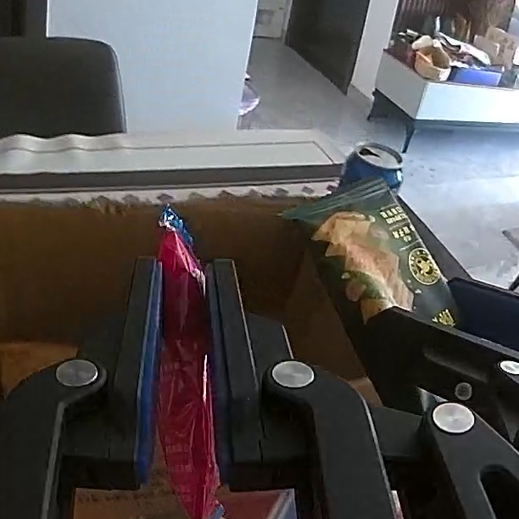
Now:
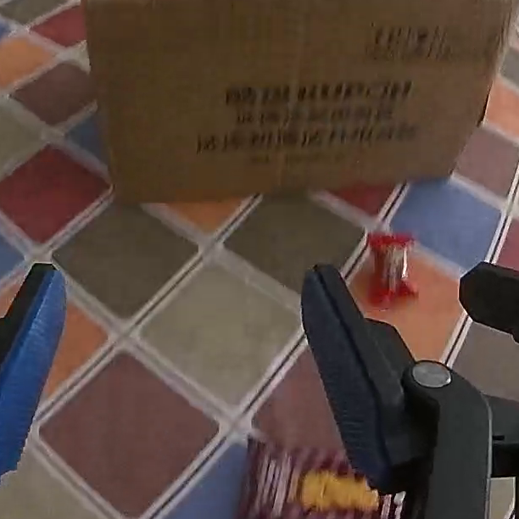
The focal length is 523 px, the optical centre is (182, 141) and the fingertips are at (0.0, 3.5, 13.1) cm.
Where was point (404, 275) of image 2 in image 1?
out of view
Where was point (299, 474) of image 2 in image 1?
out of view
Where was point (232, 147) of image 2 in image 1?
[113, 475]
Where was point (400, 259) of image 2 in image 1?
out of view
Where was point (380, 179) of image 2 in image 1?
[262, 491]
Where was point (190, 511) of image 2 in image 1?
out of view
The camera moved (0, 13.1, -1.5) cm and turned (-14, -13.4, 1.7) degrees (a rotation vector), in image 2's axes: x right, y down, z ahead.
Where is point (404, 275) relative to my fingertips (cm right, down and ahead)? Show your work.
Match in image 1: out of view, so can't triangulate
Estimated depth ≈ 26.4 cm
Right of the camera ≈ 12.2 cm
Down from the camera ≈ 7.4 cm
Offset = (right, down, depth) - fingertips = (12.2, 7.4, 26.4) - (0.0, 3.5, 13.1) = (12.2, 3.9, 13.3) cm
Is that point where the fingertips would close? no
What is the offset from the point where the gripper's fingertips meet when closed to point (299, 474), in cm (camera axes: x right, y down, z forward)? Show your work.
Match in image 1: out of view, so can't triangulate
Estimated depth ≈ 19.6 cm
Right of the camera ≈ 5.3 cm
Down from the camera ≈ 15.0 cm
Offset = (right, down, depth) - fingertips = (5.3, 15.0, 19.6) - (0.0, 3.5, 13.1) = (5.3, 11.5, 6.5) cm
Is that point where the fingertips would close? no
